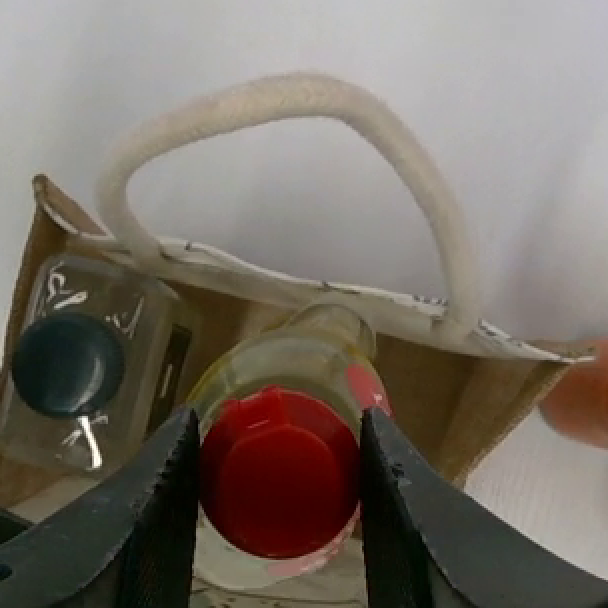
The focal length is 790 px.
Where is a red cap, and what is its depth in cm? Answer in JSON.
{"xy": [281, 453], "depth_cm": 12.7}
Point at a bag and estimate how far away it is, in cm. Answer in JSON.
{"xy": [463, 375], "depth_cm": 42.6}
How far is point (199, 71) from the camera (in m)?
0.45
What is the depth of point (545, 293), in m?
0.44
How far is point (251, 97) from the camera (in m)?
0.18
